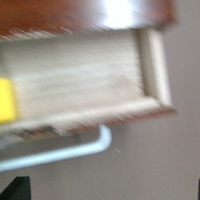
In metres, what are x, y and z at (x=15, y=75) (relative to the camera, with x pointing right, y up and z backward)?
(-0.107, 0.032, -0.381)

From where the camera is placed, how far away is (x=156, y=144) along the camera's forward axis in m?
0.530

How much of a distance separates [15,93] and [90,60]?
4.13 inches

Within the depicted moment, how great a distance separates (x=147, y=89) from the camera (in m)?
0.394

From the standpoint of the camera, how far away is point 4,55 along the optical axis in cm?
37.8

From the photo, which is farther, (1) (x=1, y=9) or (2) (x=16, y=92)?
(2) (x=16, y=92)

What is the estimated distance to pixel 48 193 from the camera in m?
0.510

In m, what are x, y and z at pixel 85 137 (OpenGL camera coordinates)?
(-0.023, -0.066, -0.514)

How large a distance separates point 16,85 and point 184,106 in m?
0.312

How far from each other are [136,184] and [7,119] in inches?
11.12

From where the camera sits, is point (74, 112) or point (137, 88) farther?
point (137, 88)

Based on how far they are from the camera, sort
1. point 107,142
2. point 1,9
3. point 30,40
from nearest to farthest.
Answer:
point 1,9 < point 30,40 < point 107,142

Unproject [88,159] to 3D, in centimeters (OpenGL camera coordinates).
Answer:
(-1.9, -10.5, -51.7)

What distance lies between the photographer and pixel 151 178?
0.530 m

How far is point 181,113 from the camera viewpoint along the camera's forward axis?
1.758ft

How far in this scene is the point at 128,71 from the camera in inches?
15.65

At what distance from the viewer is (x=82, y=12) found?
30.3 cm

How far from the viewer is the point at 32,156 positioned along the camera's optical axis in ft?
1.656

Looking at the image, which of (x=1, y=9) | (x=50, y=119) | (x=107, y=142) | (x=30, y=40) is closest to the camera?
(x=1, y=9)

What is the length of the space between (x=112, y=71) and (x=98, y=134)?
0.158 m

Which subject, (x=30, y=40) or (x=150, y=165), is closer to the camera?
(x=30, y=40)

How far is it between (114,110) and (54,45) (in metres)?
0.120

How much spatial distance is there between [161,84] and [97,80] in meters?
0.088
